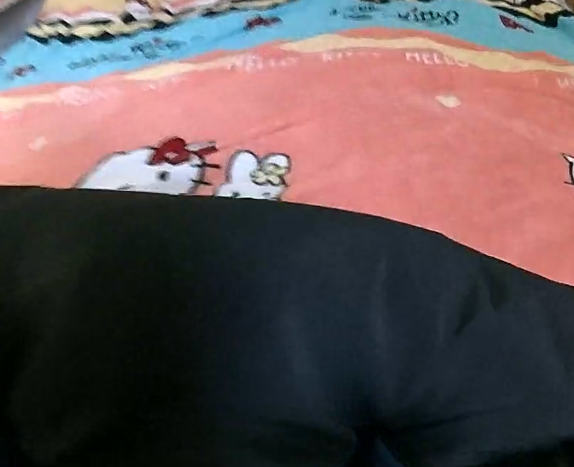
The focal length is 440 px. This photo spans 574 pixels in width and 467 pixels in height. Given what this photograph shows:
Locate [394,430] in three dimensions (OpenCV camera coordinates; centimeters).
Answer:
(3.2, 5.3, 11.3)

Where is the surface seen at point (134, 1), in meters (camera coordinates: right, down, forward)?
(-0.357, -0.628, 0.995)

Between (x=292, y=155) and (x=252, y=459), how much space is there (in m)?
0.366

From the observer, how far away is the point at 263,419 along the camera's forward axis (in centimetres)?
10.5

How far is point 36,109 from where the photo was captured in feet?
2.012

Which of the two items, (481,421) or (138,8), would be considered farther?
(138,8)

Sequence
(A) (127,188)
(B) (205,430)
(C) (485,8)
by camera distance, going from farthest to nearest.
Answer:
(C) (485,8) > (A) (127,188) > (B) (205,430)

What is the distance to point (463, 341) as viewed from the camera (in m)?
0.115

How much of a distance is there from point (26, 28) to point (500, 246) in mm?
1302

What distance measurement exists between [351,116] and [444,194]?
0.160 meters

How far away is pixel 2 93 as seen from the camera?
2.331 ft

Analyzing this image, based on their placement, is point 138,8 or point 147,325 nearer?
point 147,325

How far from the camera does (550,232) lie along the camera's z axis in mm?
358

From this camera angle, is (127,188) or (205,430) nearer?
(205,430)

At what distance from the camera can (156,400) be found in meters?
0.102

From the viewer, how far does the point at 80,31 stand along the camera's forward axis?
2.907ft

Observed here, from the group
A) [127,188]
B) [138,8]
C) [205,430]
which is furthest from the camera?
[138,8]

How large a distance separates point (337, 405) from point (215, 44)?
0.735m

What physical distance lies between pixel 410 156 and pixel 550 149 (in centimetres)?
19.6

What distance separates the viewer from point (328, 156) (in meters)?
0.438

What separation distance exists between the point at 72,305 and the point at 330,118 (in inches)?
16.98

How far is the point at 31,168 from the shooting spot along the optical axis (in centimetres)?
47.1

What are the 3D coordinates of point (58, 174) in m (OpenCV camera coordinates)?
(-0.255, -0.076, 0.451)
